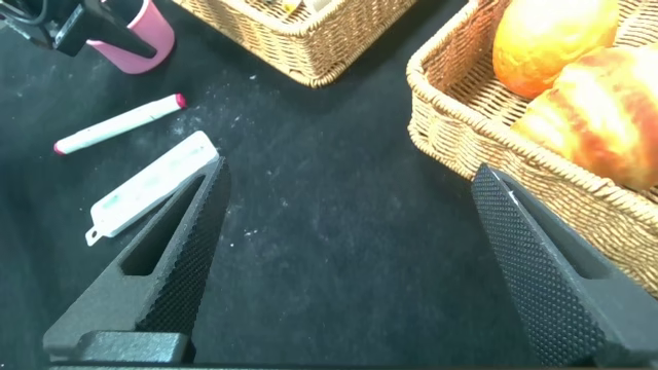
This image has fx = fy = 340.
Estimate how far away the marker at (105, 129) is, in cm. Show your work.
True size ≈ 15.6 cm
Endpoints: (54, 150), (184, 98)
Size in pixels = √((184 − 54)² + (150 − 98)²) = 140 px
Distance from the camera = focal length × true size / size in pixels = 340 × 15.6 / 140 = 37.9 cm
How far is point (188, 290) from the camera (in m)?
0.088
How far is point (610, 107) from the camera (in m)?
0.179
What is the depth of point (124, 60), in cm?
38.3
